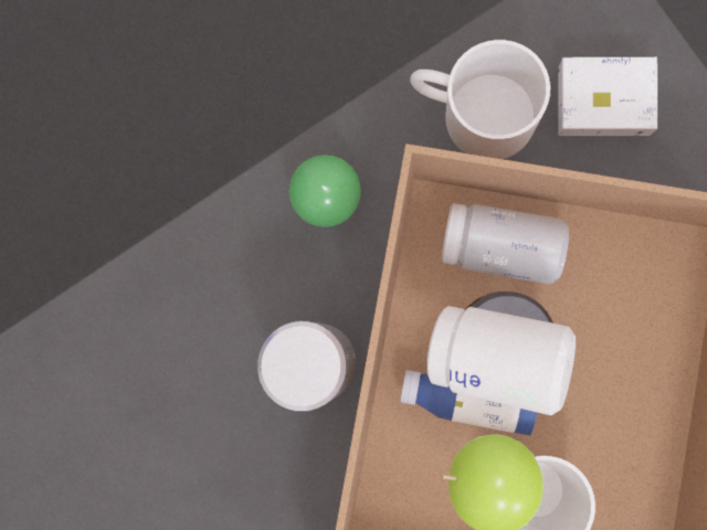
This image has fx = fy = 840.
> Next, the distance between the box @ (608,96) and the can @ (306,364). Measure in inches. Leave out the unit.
14.6
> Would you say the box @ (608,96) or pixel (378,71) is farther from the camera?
pixel (378,71)
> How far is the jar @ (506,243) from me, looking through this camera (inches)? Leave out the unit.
29.0
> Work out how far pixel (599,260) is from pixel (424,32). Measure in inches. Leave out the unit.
35.1
